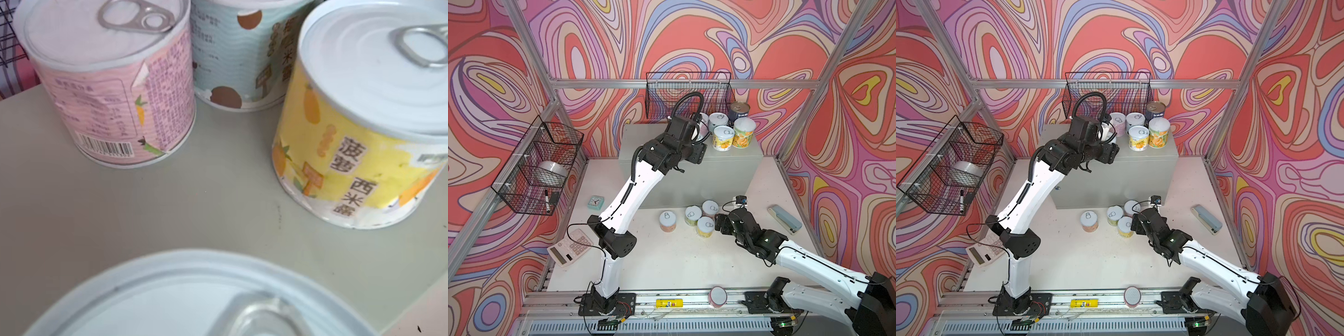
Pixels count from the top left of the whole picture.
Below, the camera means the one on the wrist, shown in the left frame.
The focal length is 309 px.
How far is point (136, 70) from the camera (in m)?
0.119
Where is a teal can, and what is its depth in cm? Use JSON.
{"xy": [251, 3], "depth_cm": 12.9}
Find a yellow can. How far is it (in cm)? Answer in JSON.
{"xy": [395, 98], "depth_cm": 10.1}
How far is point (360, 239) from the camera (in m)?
0.140
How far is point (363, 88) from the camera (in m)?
0.103
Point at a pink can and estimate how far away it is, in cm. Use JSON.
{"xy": [104, 52], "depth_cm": 12.0}
